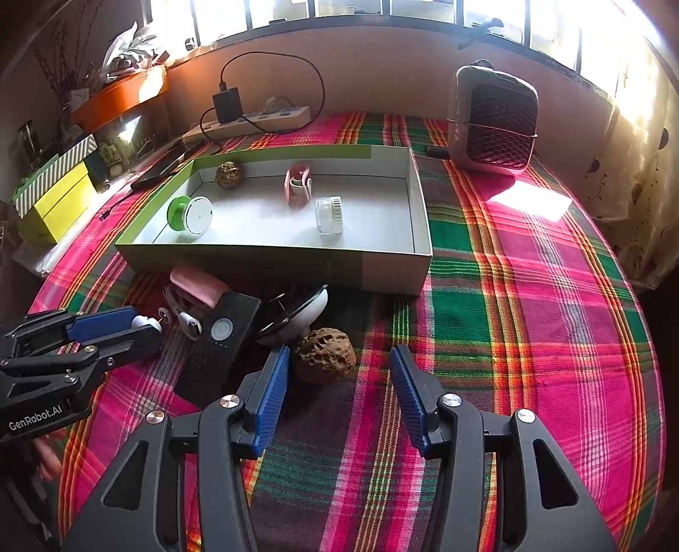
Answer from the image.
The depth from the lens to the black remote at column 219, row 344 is 11.8 cm.
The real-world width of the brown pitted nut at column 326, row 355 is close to 3.0 cm.
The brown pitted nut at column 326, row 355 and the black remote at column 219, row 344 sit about 5.4 cm from each other.
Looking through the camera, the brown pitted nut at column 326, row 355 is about 11.2 cm away.
